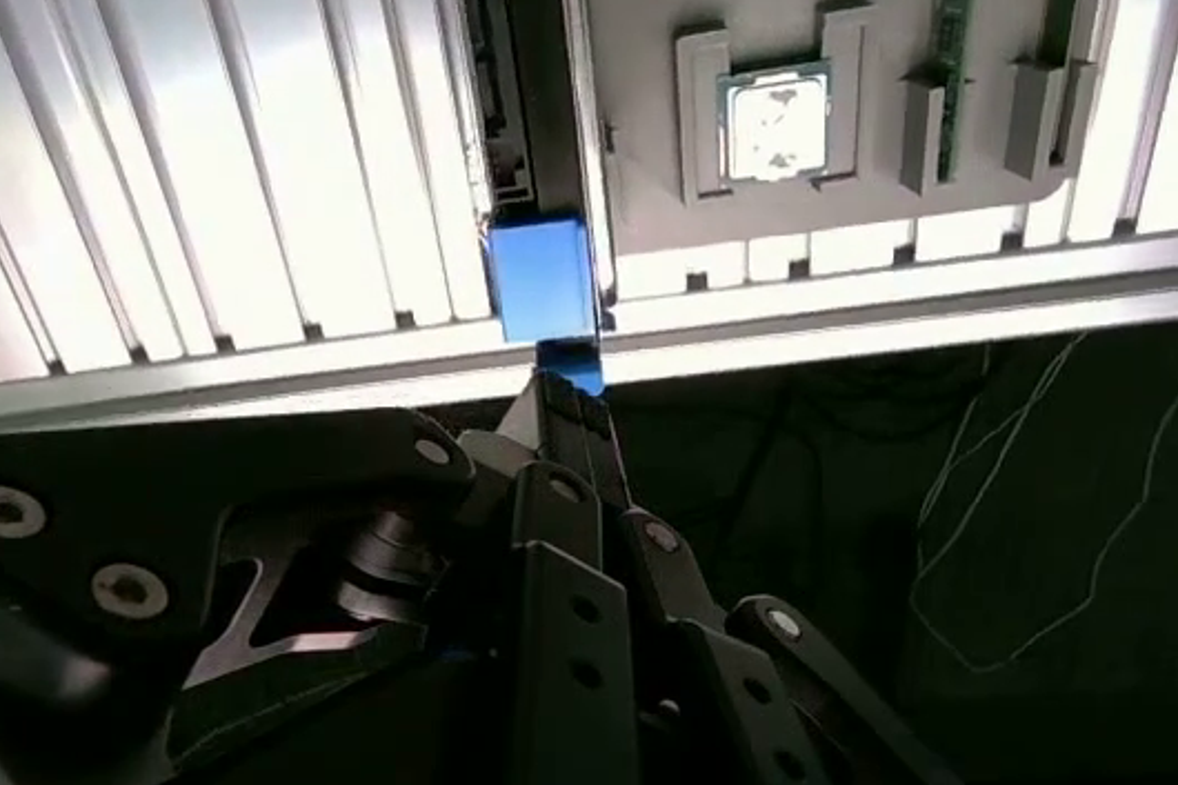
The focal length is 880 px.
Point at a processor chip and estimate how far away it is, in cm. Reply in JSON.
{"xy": [776, 112], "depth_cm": 29.6}
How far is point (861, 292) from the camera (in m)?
0.348
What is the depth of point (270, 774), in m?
0.069
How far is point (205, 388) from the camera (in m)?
0.390
